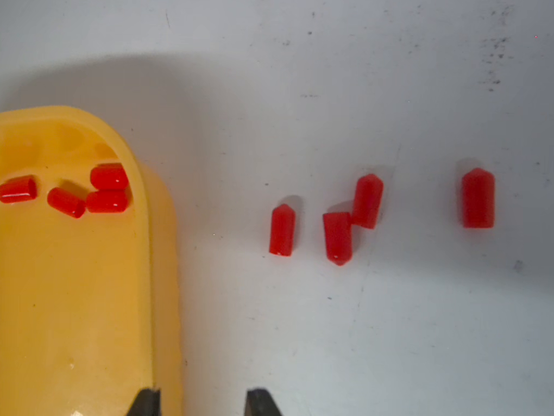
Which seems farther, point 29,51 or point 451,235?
point 29,51

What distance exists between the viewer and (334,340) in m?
0.192

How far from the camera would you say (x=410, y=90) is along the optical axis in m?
0.199

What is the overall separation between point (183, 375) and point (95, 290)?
0.068 m

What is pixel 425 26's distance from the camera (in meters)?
0.201

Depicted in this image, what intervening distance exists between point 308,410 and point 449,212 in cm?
11.1

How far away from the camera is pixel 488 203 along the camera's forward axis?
0.614 ft

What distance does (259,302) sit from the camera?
0.640 feet

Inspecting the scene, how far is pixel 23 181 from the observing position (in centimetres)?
20.1

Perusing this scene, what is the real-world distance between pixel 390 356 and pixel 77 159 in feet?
0.626

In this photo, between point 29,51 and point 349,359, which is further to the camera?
point 29,51

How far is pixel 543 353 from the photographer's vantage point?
0.615 ft

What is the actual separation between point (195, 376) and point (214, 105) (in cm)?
13.9

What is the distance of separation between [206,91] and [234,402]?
0.158 meters

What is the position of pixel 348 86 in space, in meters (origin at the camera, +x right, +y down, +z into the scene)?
(0.034, -0.058, 0.201)

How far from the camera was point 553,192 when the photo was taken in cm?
19.2

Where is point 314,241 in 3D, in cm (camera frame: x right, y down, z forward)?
(1.7, 1.6, 19.6)

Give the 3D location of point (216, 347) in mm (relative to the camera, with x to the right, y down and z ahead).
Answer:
(-33, 69, 194)

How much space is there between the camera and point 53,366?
0.645ft

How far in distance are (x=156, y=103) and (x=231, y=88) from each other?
46 mm
